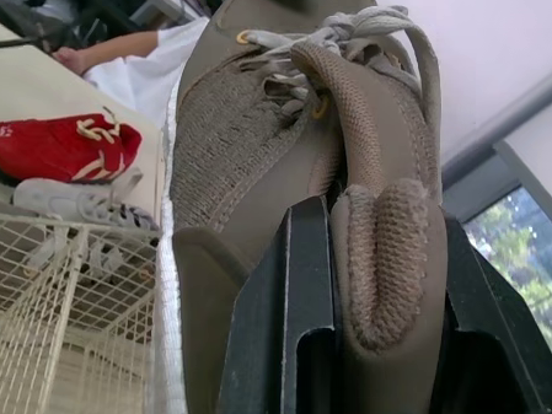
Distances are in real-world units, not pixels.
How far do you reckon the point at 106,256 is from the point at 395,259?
~33.9cm

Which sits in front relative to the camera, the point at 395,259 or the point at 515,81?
That would be the point at 395,259.

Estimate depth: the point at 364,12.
That's 13.5cm.

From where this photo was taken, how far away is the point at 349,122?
Somewhere near 9.3cm.

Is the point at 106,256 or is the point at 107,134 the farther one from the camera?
The point at 107,134, by depth.

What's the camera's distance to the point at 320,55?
11.2cm, roughly.

